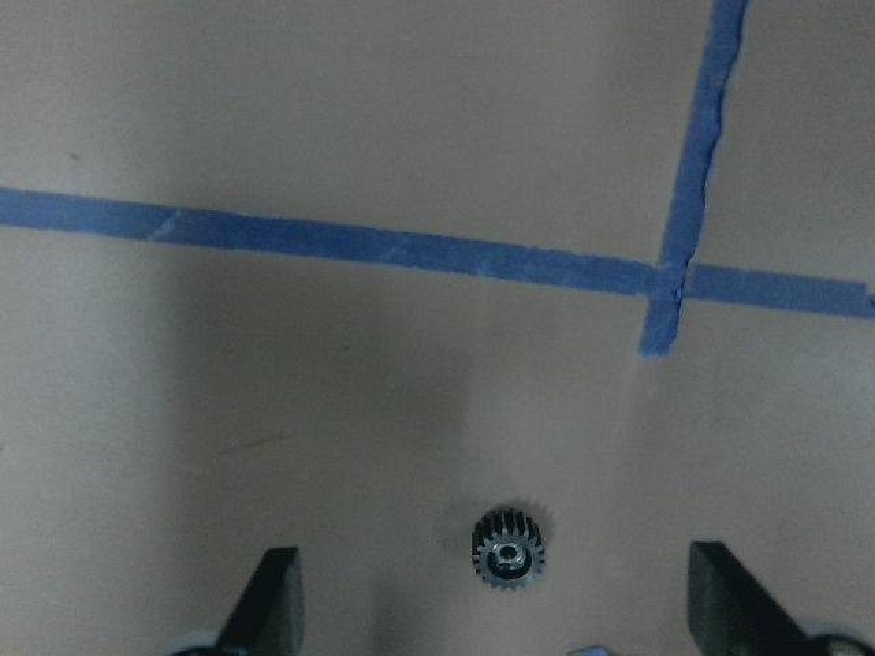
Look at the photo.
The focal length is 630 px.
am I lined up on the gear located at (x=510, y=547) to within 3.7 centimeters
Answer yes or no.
yes
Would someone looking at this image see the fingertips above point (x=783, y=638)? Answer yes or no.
yes
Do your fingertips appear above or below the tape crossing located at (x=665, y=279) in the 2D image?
below
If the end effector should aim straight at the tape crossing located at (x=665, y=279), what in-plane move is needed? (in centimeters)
right by 5.0 centimeters; up by 6.9 centimeters
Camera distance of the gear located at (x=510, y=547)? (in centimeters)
about 19.3 centimeters
